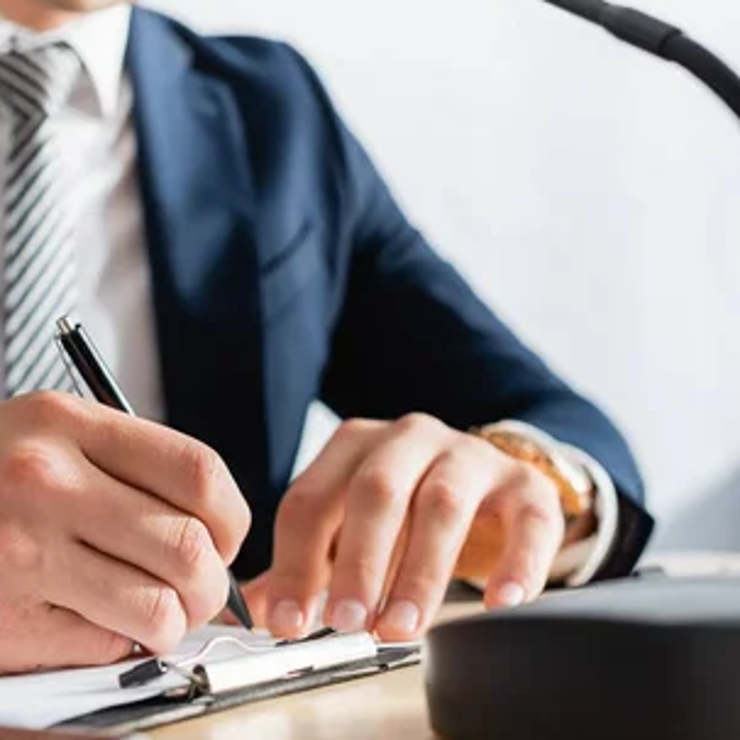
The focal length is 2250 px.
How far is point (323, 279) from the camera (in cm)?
114.8
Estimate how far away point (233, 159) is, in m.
1.129
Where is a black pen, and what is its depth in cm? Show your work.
Position in the image: (120, 404)
Opposite edges: (62, 318), (252, 626)
Apparent size = √((252 − 62)² + (626 − 318)²) = 362 px
True size ≈ 11.8 cm
Depth = focal length × true size ÷ apparent size = 2250 × 11.8 ÷ 362 = 73.3 cm
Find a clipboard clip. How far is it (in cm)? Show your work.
Position in the image: (262, 660)
Opposite edges: (120, 677), (416, 648)
Apparent size = √((416 − 120)² + (677 − 648)²) = 297 px
True size ≈ 8.3 cm
Depth = focal length × true size ÷ apparent size = 2250 × 8.3 ÷ 297 = 62.9 cm
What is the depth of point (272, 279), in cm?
109.4
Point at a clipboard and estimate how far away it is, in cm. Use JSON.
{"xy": [23, 694], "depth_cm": 61.7}
